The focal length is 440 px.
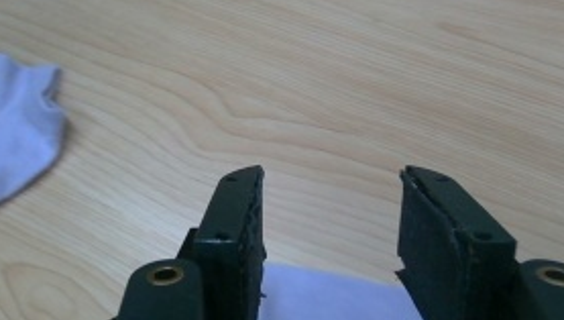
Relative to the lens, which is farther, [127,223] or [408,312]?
[127,223]

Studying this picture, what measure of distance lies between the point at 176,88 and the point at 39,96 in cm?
7.4

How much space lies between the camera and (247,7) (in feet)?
0.935

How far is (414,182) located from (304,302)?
0.301 ft

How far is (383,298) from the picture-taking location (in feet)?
0.540

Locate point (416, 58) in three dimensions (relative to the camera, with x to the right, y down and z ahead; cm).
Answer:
(7.2, -5.5, 23.8)

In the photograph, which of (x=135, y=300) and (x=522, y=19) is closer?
(x=135, y=300)

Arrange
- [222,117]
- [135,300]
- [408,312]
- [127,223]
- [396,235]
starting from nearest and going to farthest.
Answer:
[135,300]
[408,312]
[396,235]
[127,223]
[222,117]

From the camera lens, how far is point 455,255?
0.073 meters

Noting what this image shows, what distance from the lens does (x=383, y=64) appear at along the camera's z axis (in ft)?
0.783

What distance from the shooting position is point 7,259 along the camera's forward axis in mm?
202

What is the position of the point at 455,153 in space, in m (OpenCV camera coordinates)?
(0.079, -0.003, 0.200)

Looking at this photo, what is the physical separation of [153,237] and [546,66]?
0.210m

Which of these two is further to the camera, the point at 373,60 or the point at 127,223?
the point at 373,60

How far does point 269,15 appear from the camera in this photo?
10.88 inches

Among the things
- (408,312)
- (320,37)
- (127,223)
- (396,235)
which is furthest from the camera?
(320,37)

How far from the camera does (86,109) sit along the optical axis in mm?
252

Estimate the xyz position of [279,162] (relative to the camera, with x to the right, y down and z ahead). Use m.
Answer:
(-0.001, 0.001, 0.211)

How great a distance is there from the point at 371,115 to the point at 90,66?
0.173 m

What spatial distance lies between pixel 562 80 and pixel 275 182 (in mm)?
150

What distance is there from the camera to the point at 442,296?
0.078m

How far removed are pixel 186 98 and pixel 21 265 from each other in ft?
0.371

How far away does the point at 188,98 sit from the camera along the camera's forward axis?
0.245 m
